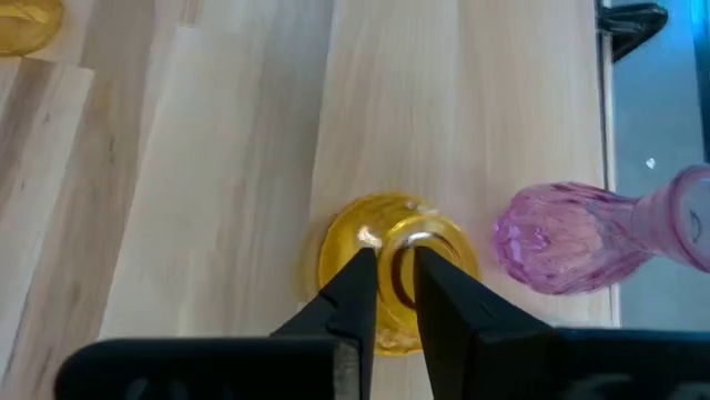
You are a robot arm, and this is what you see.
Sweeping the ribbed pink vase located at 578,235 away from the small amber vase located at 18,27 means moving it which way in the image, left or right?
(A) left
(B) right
B
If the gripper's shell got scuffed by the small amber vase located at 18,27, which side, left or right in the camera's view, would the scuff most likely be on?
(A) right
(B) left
B
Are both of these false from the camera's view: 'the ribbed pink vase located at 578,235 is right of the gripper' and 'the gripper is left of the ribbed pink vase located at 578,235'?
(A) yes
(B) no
B
